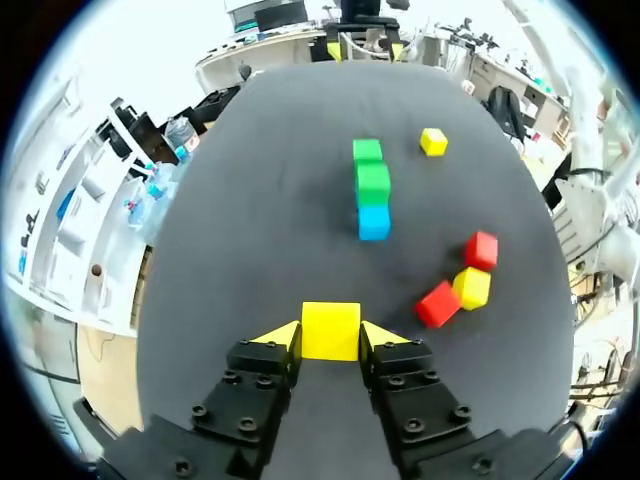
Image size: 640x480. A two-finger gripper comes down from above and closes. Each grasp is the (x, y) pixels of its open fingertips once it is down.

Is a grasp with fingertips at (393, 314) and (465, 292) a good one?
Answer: No

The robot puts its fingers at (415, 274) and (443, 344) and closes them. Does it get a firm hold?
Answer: Yes

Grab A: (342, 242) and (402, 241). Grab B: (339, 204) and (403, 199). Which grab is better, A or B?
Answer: B

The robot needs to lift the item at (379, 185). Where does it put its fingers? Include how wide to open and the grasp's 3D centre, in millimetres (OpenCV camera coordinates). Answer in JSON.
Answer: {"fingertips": [[346, 189], [394, 188]], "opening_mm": 52, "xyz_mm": [44, -60, 219]}

